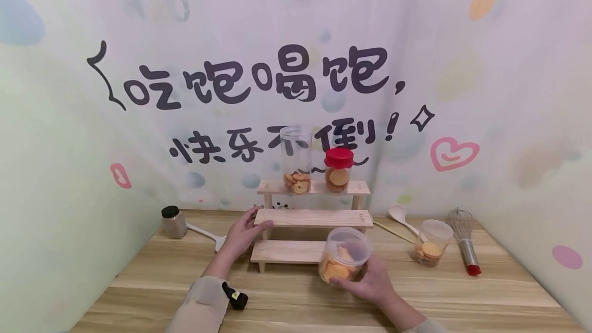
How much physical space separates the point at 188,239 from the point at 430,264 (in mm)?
662

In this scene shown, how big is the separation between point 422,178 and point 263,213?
0.494 metres

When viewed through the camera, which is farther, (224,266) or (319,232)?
(319,232)

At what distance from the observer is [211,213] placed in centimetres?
74.0

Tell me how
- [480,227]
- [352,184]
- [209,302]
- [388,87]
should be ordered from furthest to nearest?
[480,227] → [352,184] → [388,87] → [209,302]

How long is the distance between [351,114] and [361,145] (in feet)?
0.343

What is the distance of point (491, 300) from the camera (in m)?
0.492

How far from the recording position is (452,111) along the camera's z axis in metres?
0.596

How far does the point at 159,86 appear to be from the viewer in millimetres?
550

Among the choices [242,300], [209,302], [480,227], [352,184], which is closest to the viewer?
[209,302]

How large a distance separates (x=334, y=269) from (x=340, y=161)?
0.837ft

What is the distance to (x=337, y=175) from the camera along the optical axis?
0.564 m

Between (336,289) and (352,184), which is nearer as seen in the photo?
(336,289)

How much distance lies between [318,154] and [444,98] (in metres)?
0.354

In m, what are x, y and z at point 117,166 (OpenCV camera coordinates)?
(-0.435, -0.001, 0.566)

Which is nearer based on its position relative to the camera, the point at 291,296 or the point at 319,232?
the point at 291,296

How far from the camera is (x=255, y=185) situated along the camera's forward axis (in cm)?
72.8

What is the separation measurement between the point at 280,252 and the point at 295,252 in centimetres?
3.6

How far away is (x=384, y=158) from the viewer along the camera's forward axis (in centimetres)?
66.2

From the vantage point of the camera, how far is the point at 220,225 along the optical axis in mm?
705

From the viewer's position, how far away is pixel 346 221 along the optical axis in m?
0.581

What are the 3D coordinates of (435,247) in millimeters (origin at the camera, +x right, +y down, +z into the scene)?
(350, 225, 573)

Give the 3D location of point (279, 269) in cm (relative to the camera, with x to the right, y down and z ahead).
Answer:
(-4.0, 28.2, 57.2)
